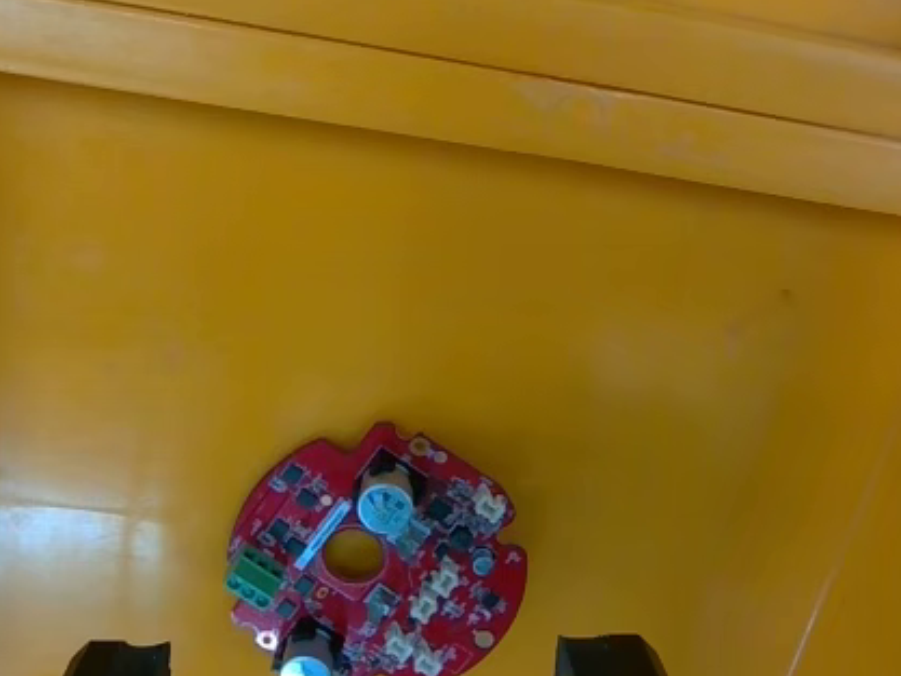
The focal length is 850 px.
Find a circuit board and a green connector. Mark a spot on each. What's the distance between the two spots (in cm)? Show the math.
Circuit board: pixel (439, 584), depth ≈ 25.9 cm
Green connector: pixel (260, 579), depth ≈ 25.7 cm
Difference across the image ≈ 5.5 cm
Depth difference = 25.9 − 25.7 = 0.2 cm
Straight-line distance = √(difference across the image² + depth difference²) = √(5.5² + 0.2²) = 5.5 cm
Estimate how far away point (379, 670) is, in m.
0.271
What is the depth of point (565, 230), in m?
0.240
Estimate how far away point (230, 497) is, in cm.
26.2
